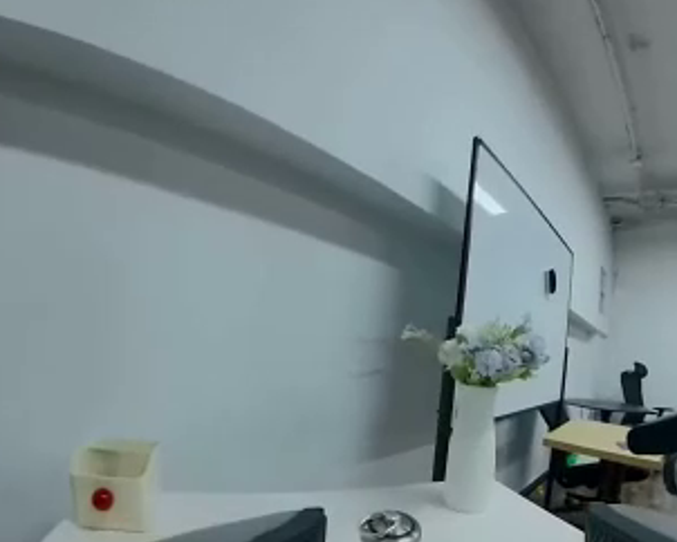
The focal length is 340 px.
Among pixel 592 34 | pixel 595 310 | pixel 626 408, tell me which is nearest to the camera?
pixel 592 34

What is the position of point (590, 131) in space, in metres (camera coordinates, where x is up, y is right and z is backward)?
(1.468, 2.228, -2.569)

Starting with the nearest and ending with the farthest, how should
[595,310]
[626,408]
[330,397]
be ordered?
[330,397], [626,408], [595,310]

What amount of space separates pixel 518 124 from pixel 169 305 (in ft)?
6.195

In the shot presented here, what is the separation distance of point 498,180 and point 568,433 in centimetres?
122.6

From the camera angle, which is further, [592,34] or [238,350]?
[592,34]

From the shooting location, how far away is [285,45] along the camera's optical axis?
0.834 m

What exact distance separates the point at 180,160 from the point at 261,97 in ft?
0.774

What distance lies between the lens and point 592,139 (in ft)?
8.684

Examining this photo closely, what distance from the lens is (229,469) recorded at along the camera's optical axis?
80.7cm

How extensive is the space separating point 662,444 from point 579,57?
2.966 m

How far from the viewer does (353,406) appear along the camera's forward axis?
107.0cm

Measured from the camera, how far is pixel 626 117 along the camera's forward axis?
2.187 m

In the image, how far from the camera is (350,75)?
96.0 cm

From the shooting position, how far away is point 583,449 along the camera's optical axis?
986 mm

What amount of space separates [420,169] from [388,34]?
0.475 meters

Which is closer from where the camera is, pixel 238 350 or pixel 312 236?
pixel 238 350

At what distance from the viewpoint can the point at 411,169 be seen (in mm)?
1096

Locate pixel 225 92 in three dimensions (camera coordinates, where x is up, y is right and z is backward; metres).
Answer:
(0.379, -0.255, -0.739)

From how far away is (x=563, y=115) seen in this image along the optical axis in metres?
2.369

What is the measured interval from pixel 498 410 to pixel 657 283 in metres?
4.020

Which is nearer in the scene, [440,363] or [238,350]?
[238,350]

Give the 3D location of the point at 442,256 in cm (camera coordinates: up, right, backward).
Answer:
(7.2, 43.6, -141.6)
